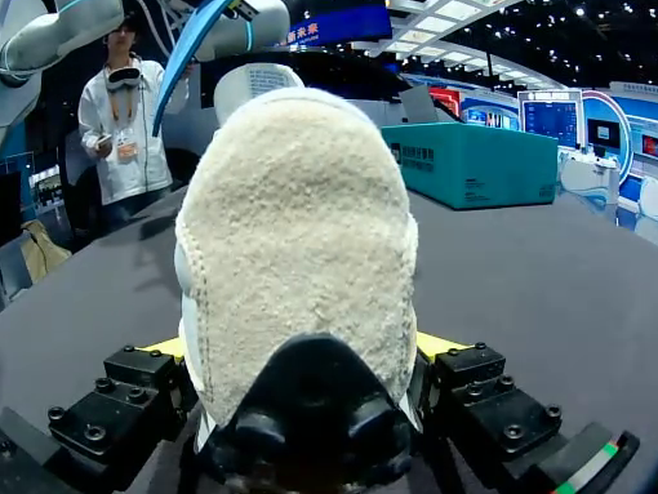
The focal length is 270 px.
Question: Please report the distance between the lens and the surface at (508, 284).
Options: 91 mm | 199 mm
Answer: 199 mm

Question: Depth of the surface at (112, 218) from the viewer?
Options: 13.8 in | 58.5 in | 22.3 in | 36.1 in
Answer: 36.1 in

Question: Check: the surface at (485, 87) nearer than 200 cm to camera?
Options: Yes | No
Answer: No

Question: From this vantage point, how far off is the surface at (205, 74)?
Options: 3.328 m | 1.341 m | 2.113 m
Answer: 2.113 m

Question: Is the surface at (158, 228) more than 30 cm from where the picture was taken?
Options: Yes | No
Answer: Yes

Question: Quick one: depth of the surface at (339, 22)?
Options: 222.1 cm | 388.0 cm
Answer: 388.0 cm

